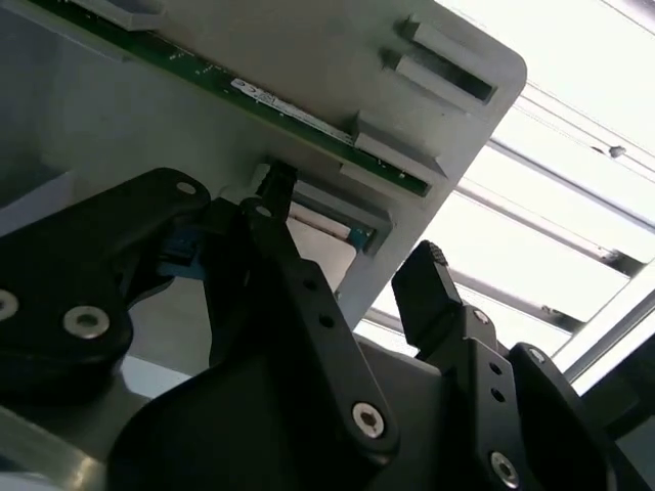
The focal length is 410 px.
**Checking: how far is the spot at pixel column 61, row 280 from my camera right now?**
~66 mm

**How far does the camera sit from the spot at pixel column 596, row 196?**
~173 mm

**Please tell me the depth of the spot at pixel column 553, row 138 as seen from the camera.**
~161 mm

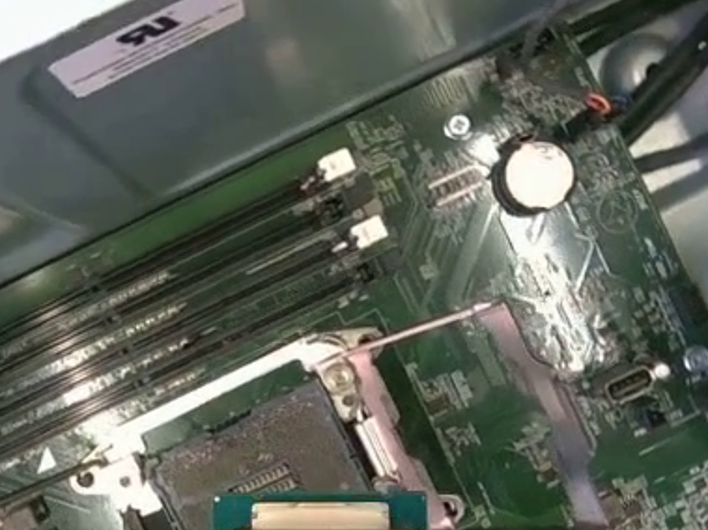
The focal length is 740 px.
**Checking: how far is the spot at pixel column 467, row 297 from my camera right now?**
~228 mm

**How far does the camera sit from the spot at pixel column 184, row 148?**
~179 mm

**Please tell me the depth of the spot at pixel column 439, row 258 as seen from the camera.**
~228 mm

